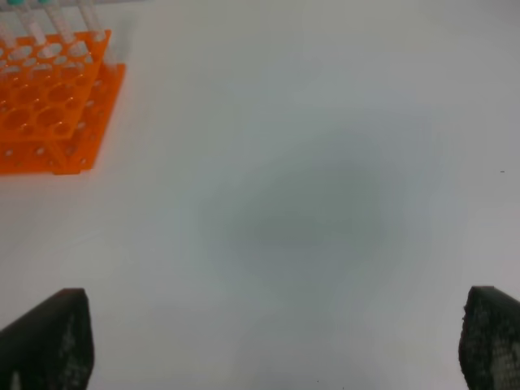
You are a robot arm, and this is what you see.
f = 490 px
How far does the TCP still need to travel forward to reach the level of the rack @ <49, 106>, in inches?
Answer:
15.7 inches
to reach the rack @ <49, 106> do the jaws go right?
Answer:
no
